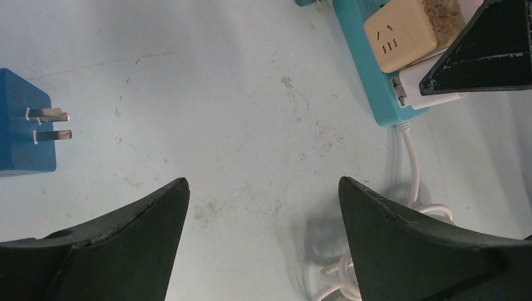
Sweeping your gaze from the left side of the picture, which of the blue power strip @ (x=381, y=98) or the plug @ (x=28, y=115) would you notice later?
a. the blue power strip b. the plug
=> a
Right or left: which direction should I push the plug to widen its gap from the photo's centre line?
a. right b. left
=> b
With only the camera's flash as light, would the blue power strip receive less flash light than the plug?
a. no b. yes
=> b
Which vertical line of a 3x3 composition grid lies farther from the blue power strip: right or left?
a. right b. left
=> b
